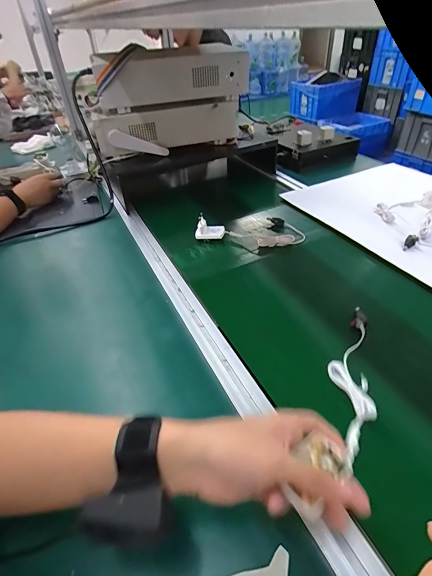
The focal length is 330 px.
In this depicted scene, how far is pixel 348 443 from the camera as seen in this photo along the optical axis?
290mm

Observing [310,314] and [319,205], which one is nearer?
[310,314]

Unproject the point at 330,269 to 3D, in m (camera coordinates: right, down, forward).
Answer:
(0.209, -0.034, 0.597)

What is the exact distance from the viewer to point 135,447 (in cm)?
26.1

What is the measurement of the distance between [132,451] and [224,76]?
859mm

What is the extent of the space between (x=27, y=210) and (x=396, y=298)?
87.6 centimetres

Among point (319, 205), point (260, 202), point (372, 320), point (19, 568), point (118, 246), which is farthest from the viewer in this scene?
point (260, 202)

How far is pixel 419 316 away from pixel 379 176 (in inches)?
19.42

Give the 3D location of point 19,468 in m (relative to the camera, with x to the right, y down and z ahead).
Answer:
(-0.163, 0.149, 0.270)

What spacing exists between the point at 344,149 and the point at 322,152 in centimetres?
9.5

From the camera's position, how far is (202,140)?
879 mm

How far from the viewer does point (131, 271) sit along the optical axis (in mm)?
641

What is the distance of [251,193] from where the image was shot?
1159 mm

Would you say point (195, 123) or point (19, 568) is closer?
point (19, 568)

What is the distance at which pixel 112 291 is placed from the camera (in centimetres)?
61.9

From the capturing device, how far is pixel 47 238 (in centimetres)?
76.7

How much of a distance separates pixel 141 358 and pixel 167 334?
59 millimetres

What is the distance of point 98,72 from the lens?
28.69 inches

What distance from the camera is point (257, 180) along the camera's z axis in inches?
44.74

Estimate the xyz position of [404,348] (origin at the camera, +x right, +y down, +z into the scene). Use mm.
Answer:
(324, 104, 561)

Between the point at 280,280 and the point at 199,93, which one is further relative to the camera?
the point at 199,93

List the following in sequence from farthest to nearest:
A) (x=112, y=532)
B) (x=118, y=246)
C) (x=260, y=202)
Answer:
1. (x=260, y=202)
2. (x=118, y=246)
3. (x=112, y=532)

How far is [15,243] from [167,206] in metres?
0.384
